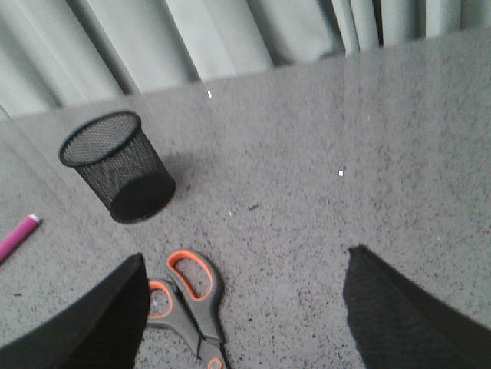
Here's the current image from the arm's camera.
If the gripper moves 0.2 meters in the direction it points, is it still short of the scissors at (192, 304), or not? No
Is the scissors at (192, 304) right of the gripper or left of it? Left
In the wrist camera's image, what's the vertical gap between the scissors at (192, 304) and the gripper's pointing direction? Down: 0.137 meters
